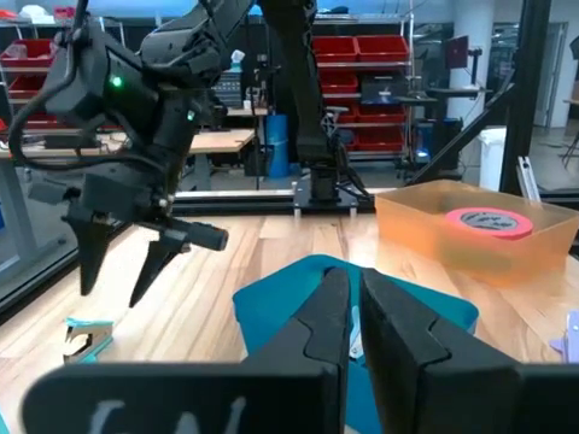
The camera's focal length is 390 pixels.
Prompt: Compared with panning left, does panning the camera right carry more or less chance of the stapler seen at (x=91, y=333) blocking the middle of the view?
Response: Less.

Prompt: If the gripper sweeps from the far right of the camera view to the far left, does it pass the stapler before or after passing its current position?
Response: After.

